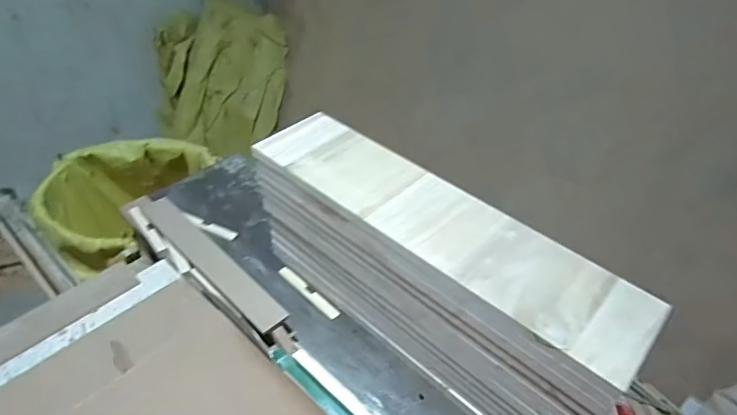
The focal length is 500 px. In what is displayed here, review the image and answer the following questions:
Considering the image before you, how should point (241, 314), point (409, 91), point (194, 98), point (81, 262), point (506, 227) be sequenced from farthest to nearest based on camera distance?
1. point (194, 98)
2. point (409, 91)
3. point (81, 262)
4. point (241, 314)
5. point (506, 227)

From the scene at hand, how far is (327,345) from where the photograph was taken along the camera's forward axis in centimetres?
76.6

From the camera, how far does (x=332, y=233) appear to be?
716 mm

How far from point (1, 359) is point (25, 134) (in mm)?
1755

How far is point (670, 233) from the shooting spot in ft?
5.853

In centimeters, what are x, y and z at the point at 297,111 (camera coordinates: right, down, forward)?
(-32.3, -43.8, 227.1)

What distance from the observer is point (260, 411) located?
0.684 meters

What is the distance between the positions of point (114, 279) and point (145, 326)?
4.30 inches

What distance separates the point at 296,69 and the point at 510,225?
5.884 ft

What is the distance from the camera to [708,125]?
167.2cm

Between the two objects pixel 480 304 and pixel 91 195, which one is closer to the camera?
pixel 480 304

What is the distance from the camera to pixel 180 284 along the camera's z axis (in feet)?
2.646

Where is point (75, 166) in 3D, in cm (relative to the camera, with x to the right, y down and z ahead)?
(-74.2, -10.3, 125.9)

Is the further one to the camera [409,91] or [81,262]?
[409,91]

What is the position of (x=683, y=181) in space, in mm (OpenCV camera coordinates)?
(1049, -85, 1654)

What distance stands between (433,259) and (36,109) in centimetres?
217.8

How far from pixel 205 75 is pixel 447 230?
1.844 m

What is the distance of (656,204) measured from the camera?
5.732 ft

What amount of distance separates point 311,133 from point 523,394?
1.551ft

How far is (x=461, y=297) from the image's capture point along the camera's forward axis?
56.9 cm

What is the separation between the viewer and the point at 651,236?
1804 millimetres

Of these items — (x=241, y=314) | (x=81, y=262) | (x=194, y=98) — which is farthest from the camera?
(x=194, y=98)

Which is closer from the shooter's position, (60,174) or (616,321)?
(616,321)
